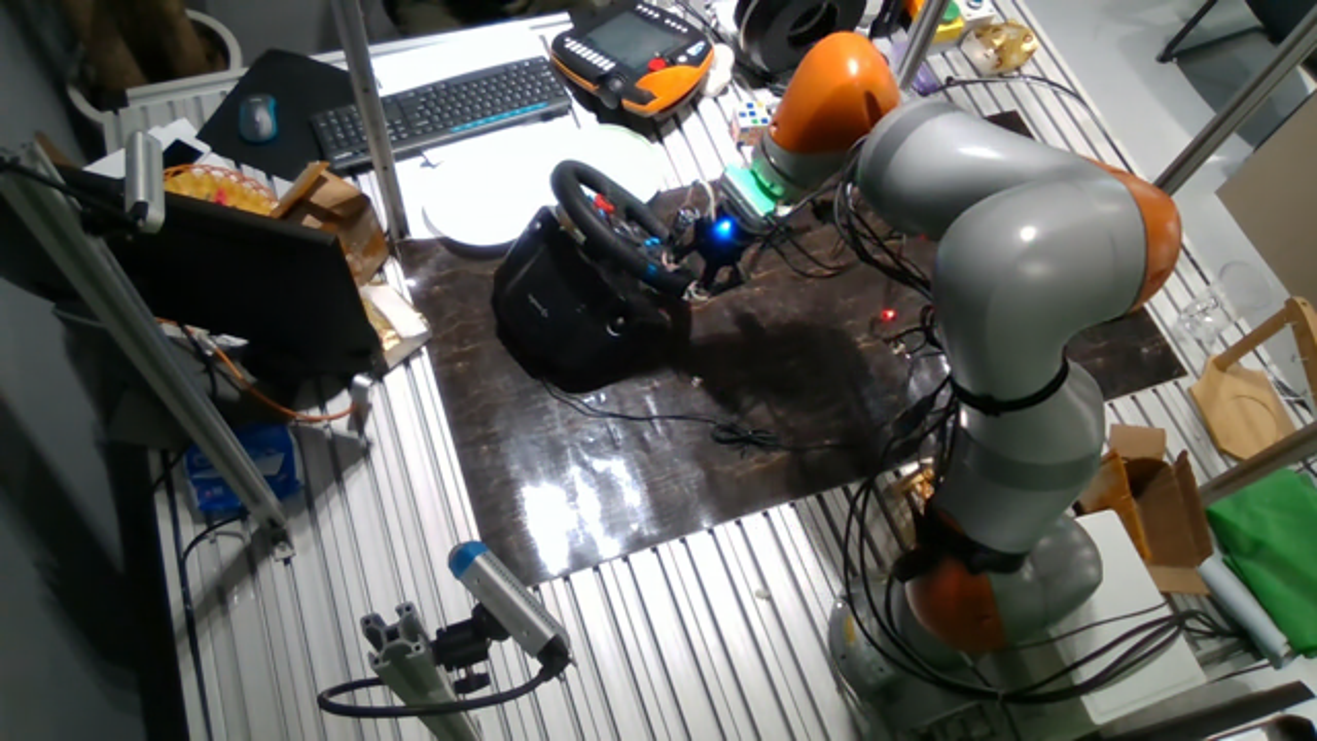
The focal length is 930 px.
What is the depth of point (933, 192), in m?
0.904
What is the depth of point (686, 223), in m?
1.313
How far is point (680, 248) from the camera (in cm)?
133.0
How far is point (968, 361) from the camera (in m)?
0.822
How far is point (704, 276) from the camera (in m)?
1.323
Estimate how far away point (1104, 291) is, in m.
0.767
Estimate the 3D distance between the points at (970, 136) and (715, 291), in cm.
49.0
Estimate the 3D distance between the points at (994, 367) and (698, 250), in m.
0.583
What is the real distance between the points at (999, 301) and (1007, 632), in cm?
38.3
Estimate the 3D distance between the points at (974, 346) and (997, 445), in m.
0.128
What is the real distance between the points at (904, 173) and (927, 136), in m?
0.041
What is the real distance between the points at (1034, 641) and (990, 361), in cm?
34.6
